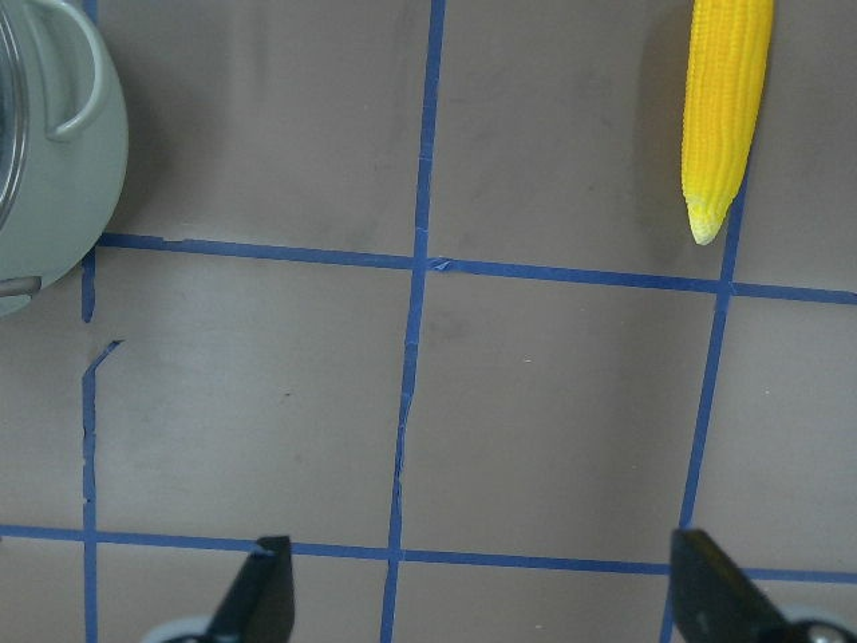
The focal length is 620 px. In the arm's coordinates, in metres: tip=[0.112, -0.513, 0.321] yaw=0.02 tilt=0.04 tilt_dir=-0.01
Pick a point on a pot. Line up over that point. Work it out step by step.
Pot: pixel (63, 121)
Going straight down, the gripper lands at: (433, 354)
Gap right in the picture ~ -0.199 m
Gap up in the picture ~ 0.151 m
Picture right, in the arm's axes = (cos(yaw), sin(yaw)) = (cos(0.02), sin(0.02)) = (1.000, 0.020)
Picture up, in the arm's axes = (-sin(yaw), cos(yaw)) = (-0.020, 1.000)
Move = gap right * picture right + gap up * picture up = -0.199 * (1.000, 0.020) + 0.151 * (-0.020, 1.000) = (-0.202, 0.147) m
New position = tip + move = (0.112, -0.513) + (-0.202, 0.147) = (-0.090, -0.366) m
Distance to move = sqrt((-0.202)**2 + 0.147**2) = 0.250 m
Lined up to begin with (within 0.02 m)? 0.250 >= 0.02, so no
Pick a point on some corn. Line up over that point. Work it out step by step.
Corn: pixel (730, 30)
Going straight down, the gripper lands at: (433, 354)
Gap right in the picture ~ 0.196 m
Gap up in the picture ~ 0.219 m
Picture right, in the arm's axes = (cos(yaw), sin(yaw)) = (cos(0.02), sin(0.02)) = (1.000, 0.020)
Picture up, in the arm's axes = (-sin(yaw), cos(yaw)) = (-0.020, 1.000)
Move = gap right * picture right + gap up * picture up = 0.196 * (1.000, 0.020) + 0.219 * (-0.020, 1.000) = (0.192, 0.223) m
New position = tip + move = (0.112, -0.513) + (0.192, 0.223) = (0.304, -0.290) m
Distance to move = sqrt(0.192**2 + 0.223**2) = 0.294 m
Lined up to begin with (within 0.02 m)? 0.294 >= 0.02, so no
